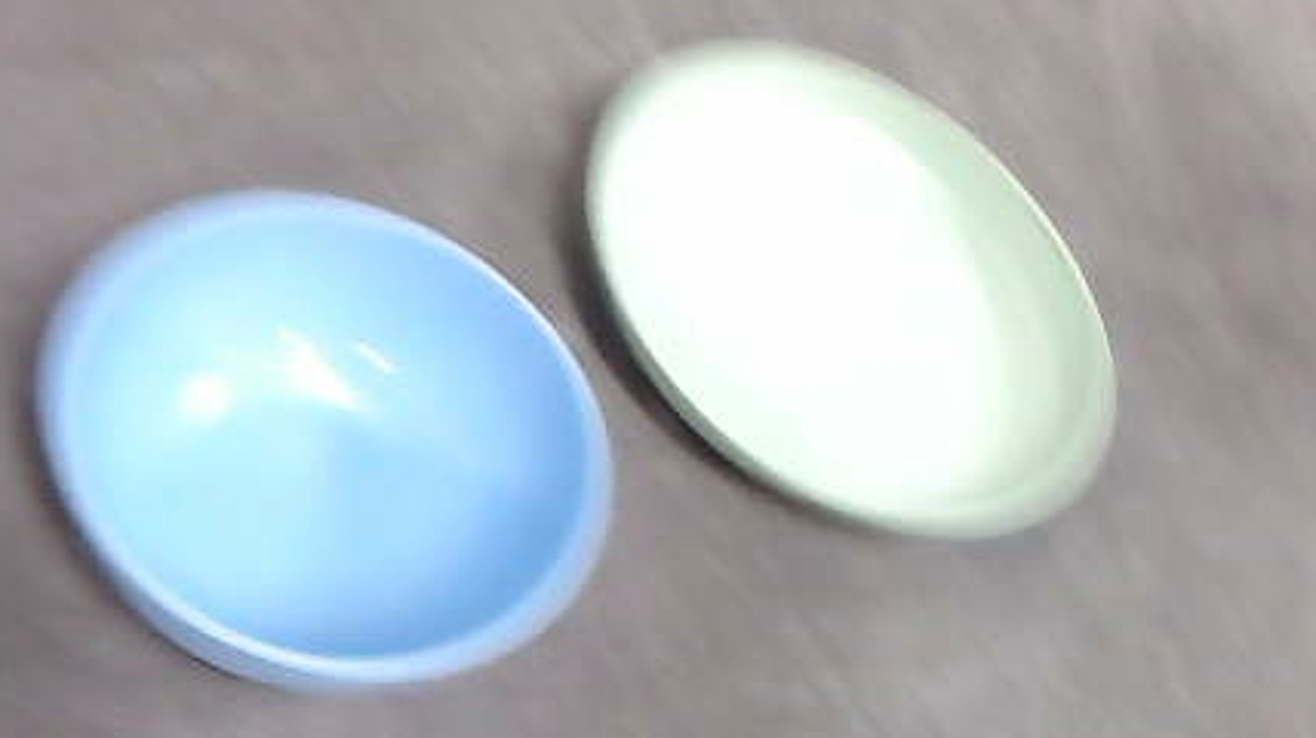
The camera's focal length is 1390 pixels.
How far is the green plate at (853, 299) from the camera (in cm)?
47.3
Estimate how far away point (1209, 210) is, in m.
0.619
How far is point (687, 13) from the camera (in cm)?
55.0
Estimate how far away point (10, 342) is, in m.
0.378
